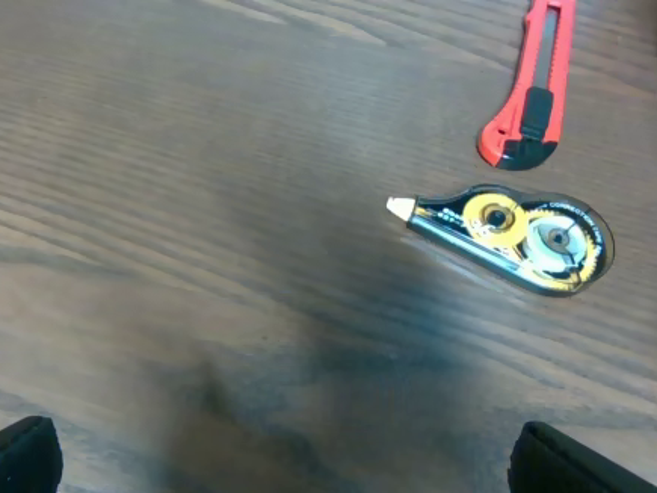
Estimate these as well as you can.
<question>To point the jaws dead-on at the box cutter seen at column 533, row 91, how much should they move horizontally and vertically in the tool frame? (in mm)</question>
<answer>right: 149; up: 41</answer>
<question>Please say whether the dispenser seen at column 514, row 235 lies to the right of the robot's hand.</question>
<answer>Yes</answer>
<question>In gripper-forward terms, how far away is the dispenser seen at column 514, row 235 from the tips? (in mm) Leave out the unit.</question>
<answer>157</answer>
<question>Tell me the along-axis distance from the gripper's tips to the box cutter seen at column 533, row 91. (in mm) Leave out the unit.</question>
<answer>239</answer>
